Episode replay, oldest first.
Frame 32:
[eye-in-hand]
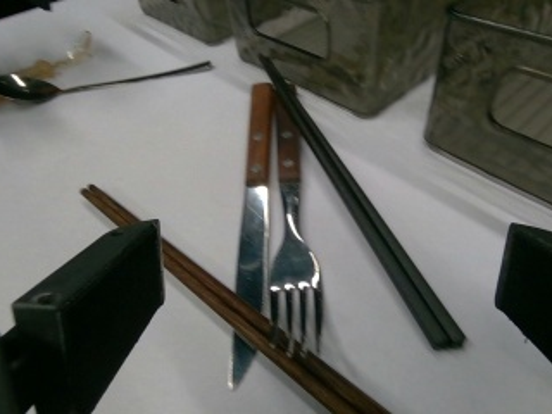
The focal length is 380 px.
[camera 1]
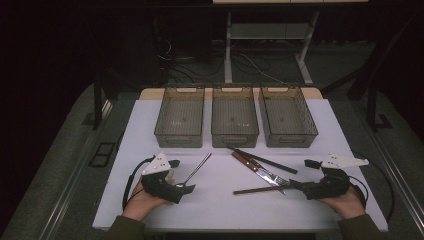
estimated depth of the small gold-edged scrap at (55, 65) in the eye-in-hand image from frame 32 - 36.4 cm.
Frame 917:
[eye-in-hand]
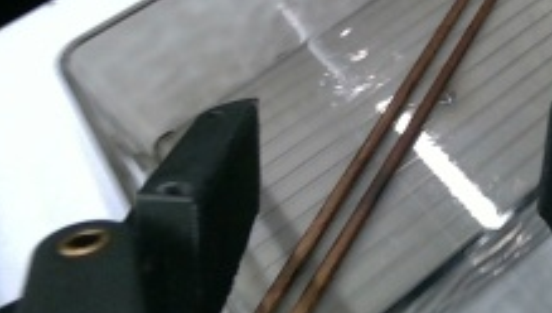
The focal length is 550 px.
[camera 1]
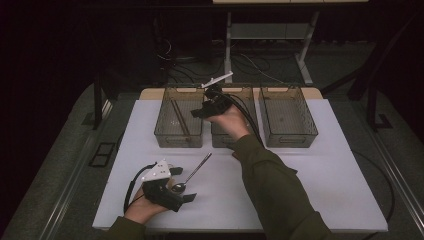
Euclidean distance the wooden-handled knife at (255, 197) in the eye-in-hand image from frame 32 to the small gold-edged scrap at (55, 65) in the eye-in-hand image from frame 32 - 28.4 cm.
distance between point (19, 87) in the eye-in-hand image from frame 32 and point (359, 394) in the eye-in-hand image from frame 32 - 35.0 cm.
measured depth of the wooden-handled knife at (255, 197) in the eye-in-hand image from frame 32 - 20.8 cm.
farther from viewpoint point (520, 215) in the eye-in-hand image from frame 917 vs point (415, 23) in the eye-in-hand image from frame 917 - Point (415, 23) in the eye-in-hand image from frame 917.
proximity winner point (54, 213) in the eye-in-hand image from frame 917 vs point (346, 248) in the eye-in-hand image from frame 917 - Point (346, 248) in the eye-in-hand image from frame 917.
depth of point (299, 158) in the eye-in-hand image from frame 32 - 22.2 cm.
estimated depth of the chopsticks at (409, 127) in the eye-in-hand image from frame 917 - 24.7 cm.
